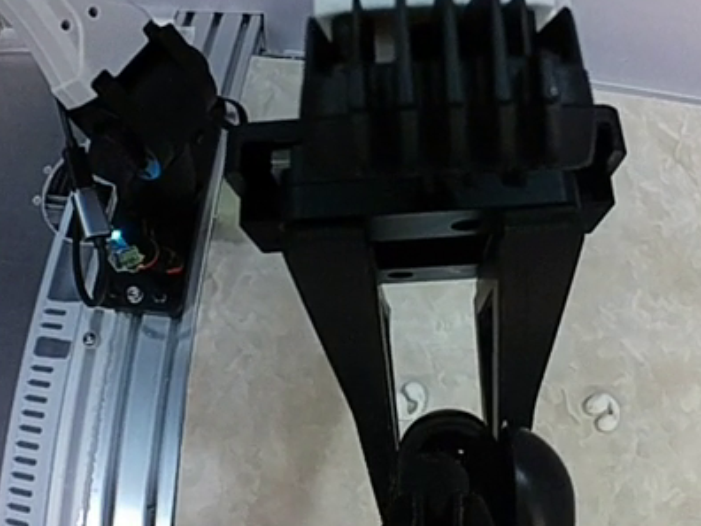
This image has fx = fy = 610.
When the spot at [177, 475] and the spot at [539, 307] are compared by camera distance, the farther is the spot at [177, 475].
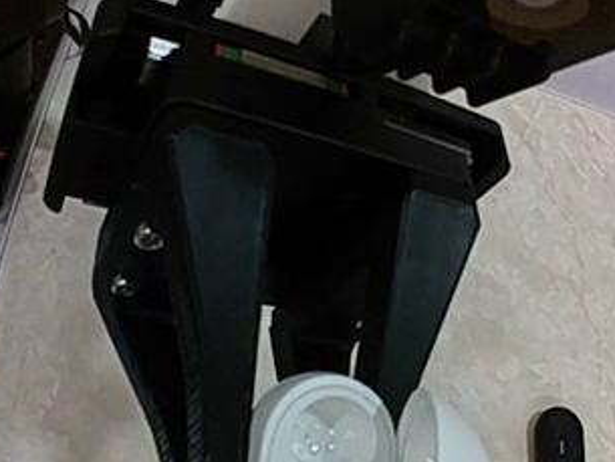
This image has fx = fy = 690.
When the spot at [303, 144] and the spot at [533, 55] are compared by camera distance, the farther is the spot at [303, 144].
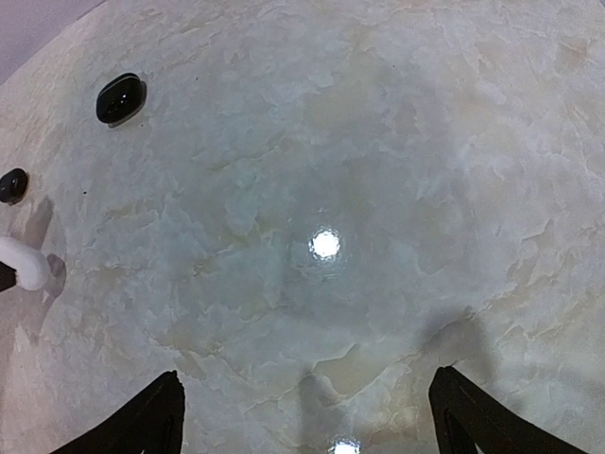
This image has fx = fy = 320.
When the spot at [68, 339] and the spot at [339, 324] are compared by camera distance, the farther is the spot at [68, 339].
